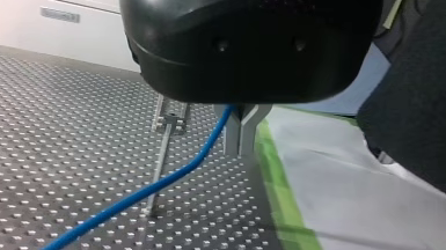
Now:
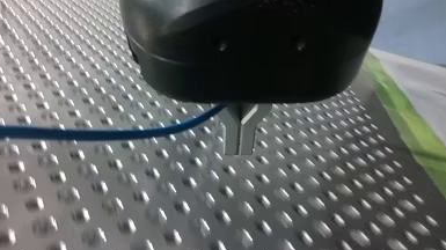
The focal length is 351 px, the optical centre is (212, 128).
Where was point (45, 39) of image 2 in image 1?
[2, 170]
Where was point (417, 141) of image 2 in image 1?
[282, 216]
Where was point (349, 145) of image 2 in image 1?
[235, 232]
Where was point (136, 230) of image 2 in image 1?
out of view
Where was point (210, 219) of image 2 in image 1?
out of view
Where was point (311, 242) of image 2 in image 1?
out of view
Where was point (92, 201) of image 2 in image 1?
out of view
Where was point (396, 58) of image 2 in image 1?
[283, 115]
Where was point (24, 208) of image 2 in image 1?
out of view
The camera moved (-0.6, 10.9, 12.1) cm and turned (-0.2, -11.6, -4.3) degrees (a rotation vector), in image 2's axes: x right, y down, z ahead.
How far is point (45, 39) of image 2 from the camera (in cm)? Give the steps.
In image 1: (2, 170)
Lens distortion: small
With the camera's turn undone = (2, 170) rotated by (0.2, 11.6, 4.3) degrees = (87, 153)
Parallax in y = 153 − 39 = 114 px
Pixels from centre = 153 − 128 = 25 px
Depth = (focal length × move down − pixels from centre × move ahead) / parallax = (351 × 10.9 − 25 × 12.1) / 114 = (3825.9 − 302.5) / 114 = 3523.4 / 114 = 30.9 cm
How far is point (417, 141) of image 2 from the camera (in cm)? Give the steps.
In image 1: (282, 216)
Lens distortion: small
With the camera's turn undone = (282, 216) rotated by (0.2, 11.6, 4.3) degrees = (353, 228)
Parallax in y = 228 − 141 = 87 px
Pixels from centre = 228 − 128 = 100 px
Depth = (focal length × move down − pixels from centre × move ahead) / parallax = (351 × 10.9 − 100 × 12.1) / 87 = (3825.9 − 1210) / 87 = 2615.9 / 87 = 30.1 cm
